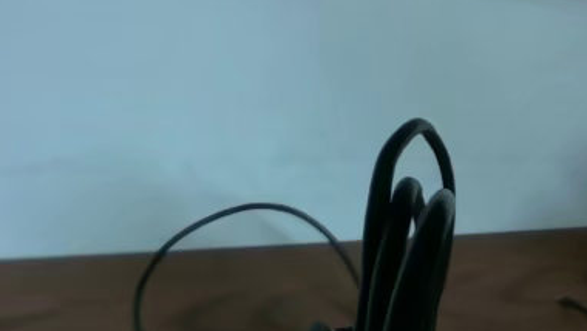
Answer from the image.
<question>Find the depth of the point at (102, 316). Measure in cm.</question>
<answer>~56.8 centimeters</answer>
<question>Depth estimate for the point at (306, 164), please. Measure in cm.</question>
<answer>~57.3 centimeters</answer>
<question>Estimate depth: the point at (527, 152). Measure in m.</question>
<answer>~0.599 meters</answer>
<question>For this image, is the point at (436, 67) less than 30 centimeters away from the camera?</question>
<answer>nope</answer>
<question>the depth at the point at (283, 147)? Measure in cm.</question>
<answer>~55.4 centimeters</answer>
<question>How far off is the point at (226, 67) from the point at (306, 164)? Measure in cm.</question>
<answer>~14.9 centimeters</answer>
